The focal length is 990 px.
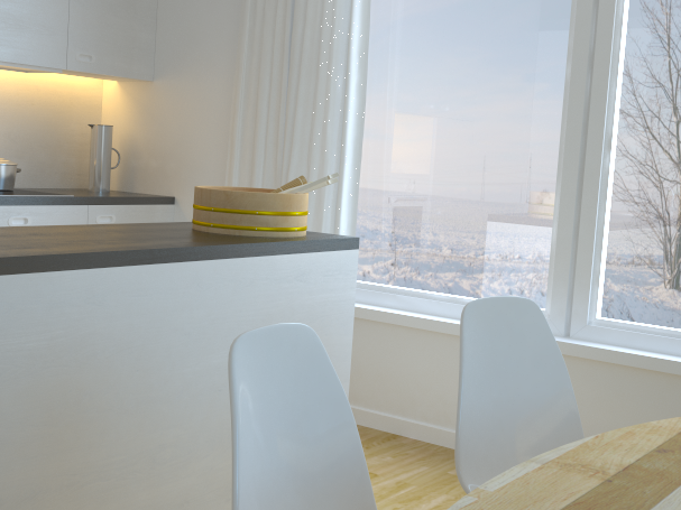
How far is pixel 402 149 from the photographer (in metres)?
4.49

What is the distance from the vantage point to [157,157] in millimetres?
5201

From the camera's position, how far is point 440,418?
4.34 m

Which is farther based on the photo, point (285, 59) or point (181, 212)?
point (181, 212)

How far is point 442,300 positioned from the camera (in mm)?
4395

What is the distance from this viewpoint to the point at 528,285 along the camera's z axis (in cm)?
419

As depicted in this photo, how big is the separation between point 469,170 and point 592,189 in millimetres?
554

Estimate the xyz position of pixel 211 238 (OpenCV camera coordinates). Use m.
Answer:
(-0.38, -0.05, 2.91)

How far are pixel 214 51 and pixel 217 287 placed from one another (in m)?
2.51

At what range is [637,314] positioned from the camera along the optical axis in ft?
13.0

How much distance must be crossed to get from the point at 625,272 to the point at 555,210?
367 millimetres

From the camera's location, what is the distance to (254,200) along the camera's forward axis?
3.06 m

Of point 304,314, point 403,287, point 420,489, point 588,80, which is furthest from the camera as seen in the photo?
point 403,287

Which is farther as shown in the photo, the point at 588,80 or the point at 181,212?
the point at 181,212

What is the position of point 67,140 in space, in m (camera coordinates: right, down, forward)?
(-1.47, -0.62, 5.24)

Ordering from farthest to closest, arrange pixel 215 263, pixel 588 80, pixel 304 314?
pixel 588 80 → pixel 304 314 → pixel 215 263

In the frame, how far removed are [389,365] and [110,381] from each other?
2196mm

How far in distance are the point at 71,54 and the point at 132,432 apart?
2734 mm

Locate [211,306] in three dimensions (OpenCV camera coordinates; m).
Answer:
(-0.35, 0.14, 2.71)

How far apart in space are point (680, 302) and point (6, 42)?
3062 millimetres

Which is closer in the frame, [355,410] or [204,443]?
[204,443]

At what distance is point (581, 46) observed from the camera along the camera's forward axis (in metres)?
3.99

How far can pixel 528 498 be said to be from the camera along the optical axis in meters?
1.50
